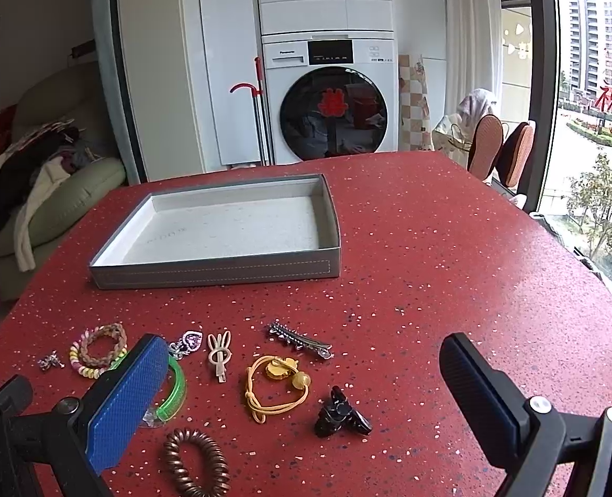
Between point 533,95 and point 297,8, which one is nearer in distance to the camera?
point 533,95

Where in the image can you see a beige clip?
(220, 352)

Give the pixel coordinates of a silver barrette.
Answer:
[301, 340]

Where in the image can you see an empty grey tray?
(217,272)

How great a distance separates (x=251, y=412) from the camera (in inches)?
8.25

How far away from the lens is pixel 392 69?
127.1 centimetres

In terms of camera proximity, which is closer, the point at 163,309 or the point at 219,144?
the point at 163,309

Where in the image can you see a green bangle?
[177, 393]

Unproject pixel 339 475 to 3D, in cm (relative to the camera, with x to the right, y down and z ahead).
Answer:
(2.2, 14.3, 16.5)

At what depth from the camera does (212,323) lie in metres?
0.289

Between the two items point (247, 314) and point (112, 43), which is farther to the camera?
point (112, 43)

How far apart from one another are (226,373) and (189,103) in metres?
1.108

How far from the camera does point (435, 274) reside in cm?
32.4

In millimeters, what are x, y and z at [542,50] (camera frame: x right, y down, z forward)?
(894, -739, 785)

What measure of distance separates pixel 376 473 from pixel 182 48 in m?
1.264

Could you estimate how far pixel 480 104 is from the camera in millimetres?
966

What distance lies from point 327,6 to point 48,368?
4.910 feet

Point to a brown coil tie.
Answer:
(196, 466)

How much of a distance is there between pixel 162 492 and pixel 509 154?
120.4 cm

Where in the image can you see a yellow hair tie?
[277,384]

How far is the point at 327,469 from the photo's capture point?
17.0 cm

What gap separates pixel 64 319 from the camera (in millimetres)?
296

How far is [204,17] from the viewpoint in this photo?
1118 millimetres
